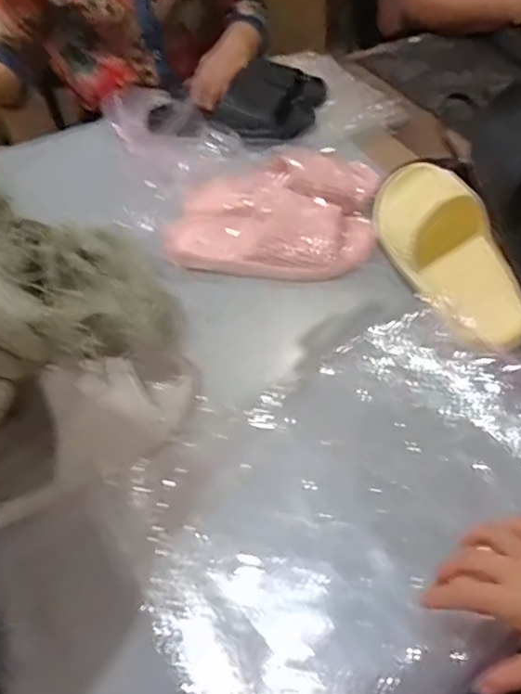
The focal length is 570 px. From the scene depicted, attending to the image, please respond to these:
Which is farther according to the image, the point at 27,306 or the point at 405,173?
the point at 405,173

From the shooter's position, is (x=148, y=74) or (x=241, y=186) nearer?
(x=241, y=186)

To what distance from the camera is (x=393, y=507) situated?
47.1cm

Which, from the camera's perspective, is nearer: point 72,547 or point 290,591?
point 290,591

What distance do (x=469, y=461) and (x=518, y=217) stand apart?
0.247 meters

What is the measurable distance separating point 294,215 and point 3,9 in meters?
0.857

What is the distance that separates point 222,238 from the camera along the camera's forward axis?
0.716m

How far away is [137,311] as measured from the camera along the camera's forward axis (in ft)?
1.834

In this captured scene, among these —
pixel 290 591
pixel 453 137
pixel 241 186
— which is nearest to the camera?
pixel 290 591

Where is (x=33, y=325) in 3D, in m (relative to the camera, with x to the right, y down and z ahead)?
(-0.145, -0.012, 0.390)

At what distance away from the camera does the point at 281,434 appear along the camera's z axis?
536 millimetres

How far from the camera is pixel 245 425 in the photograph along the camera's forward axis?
0.550 metres

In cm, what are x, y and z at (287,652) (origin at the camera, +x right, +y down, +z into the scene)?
(2.1, 22.6, 40.3)

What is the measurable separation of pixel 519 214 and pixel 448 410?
0.206 m

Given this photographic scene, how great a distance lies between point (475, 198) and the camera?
0.592m

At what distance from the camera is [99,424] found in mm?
512

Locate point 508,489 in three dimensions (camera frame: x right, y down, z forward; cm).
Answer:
(21.1, 12.2, 46.0)

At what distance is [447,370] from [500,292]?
0.323ft

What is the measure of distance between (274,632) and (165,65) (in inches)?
43.80

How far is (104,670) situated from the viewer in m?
0.453

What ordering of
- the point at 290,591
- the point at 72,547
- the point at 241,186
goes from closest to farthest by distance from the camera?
1. the point at 290,591
2. the point at 72,547
3. the point at 241,186

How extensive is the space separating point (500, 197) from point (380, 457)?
0.281m

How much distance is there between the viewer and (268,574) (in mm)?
447
